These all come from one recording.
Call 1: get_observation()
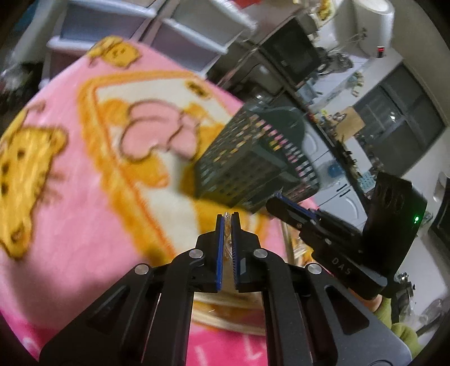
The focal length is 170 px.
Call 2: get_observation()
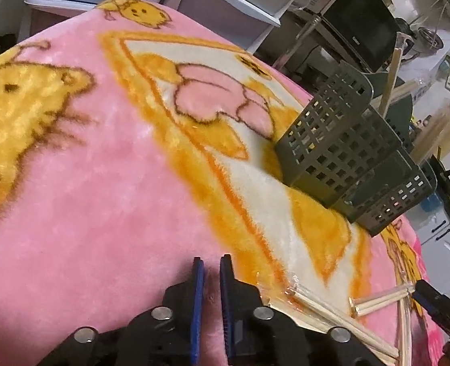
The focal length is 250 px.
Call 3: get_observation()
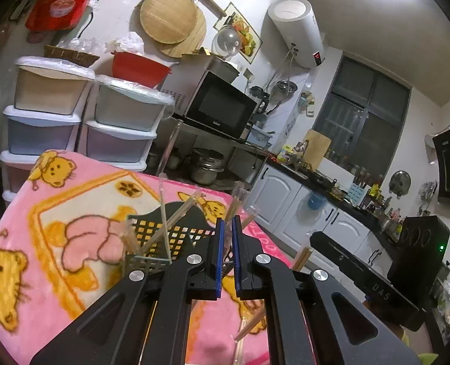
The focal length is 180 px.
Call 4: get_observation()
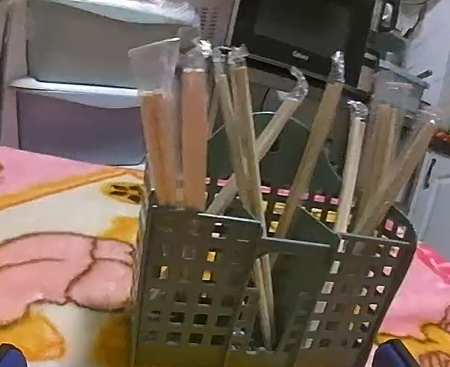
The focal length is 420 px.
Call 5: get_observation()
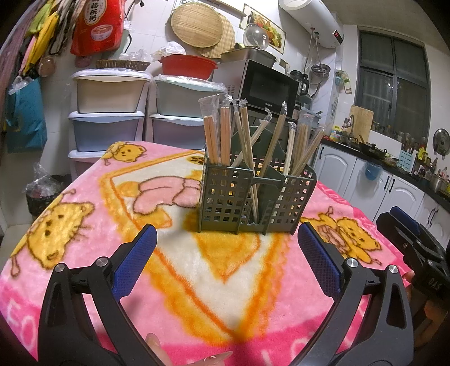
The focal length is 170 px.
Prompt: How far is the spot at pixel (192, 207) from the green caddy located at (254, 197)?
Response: About 120 mm

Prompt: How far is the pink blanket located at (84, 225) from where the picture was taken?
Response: About 193 mm

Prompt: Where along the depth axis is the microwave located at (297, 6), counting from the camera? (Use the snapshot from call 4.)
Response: About 941 mm

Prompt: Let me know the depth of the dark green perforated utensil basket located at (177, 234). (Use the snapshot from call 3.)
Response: About 305 mm

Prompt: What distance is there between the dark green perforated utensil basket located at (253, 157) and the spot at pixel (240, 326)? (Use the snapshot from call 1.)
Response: About 203 mm

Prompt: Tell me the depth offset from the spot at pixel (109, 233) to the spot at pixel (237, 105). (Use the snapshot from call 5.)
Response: About 51 mm

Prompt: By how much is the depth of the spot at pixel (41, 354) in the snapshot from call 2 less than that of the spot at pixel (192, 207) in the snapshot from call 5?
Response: 259 mm

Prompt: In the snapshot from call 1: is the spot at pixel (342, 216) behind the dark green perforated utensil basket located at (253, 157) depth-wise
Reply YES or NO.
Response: YES

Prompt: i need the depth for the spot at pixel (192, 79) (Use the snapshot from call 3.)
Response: About 805 mm

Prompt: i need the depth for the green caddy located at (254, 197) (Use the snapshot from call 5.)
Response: About 263 mm

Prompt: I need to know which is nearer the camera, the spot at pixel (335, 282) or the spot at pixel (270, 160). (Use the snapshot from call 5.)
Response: The spot at pixel (335, 282)

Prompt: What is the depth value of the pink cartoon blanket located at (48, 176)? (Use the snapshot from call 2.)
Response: About 102 mm

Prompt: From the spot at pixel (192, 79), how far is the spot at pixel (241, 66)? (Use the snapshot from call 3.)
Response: About 817 mm

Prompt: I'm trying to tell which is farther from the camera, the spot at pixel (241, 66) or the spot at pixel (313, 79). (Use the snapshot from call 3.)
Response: The spot at pixel (313, 79)

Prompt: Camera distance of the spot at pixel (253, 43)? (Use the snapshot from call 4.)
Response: About 919 mm

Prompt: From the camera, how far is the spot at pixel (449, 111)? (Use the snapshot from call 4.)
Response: About 2010 mm

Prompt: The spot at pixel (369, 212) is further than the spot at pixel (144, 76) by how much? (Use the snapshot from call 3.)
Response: About 892 mm

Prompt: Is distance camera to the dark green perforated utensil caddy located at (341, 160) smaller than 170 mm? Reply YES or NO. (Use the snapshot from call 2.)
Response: NO

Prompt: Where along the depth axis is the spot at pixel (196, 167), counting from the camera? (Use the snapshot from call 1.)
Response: About 262 mm

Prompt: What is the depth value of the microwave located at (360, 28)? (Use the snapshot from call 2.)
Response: About 700 mm

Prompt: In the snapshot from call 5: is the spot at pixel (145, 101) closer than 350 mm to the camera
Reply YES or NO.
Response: NO

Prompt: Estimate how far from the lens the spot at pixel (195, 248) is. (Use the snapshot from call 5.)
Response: About 222 mm

